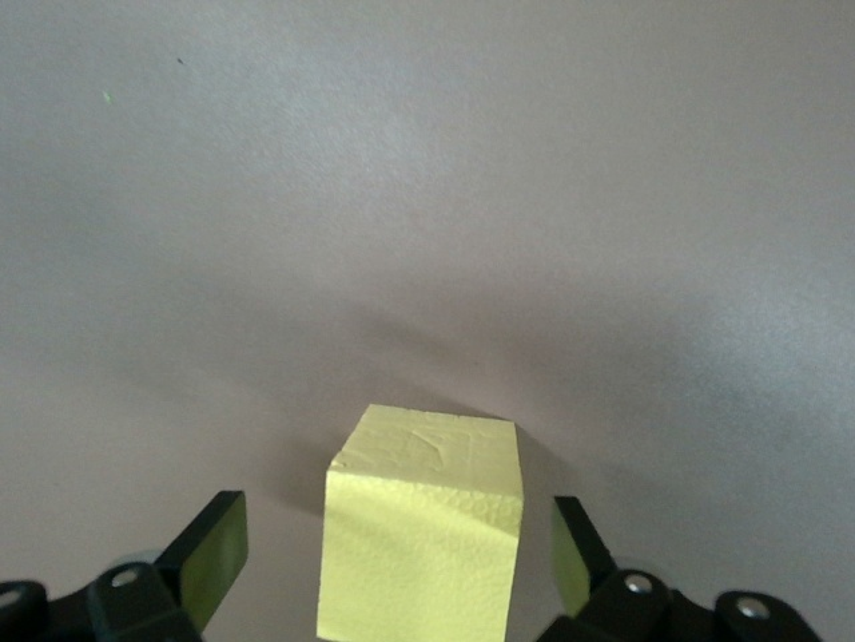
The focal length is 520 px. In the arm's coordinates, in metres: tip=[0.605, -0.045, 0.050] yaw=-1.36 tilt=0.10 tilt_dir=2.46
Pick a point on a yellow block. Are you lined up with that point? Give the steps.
Yellow block: at (424, 523)
Spot straight below the gripper: (399, 522)
Error right in the image ≈ 0.008 m
Error up in the image ≈ 0.005 m
Image right, in the arm's axes = (cos(yaw), sin(yaw)) = (cos(-1.36), sin(-1.36)) = (0.209, -0.978)
Image up, in the arm's axes = (-sin(yaw), cos(yaw)) = (0.978, 0.209)
Move = error right × image right + error up × image up = 0.008 × (0.209, -0.978) + 0.005 × (0.978, 0.209) = (0.007, -0.007) m
Target = tip + move = (0.605, -0.045) + (0.007, -0.007) = (0.612, -0.052) m
Length of the move = √(0.007² + (-0.007)²) = 0.010 m
Lined up (within 0.02 m)? 0.010 < 0.02, so yes
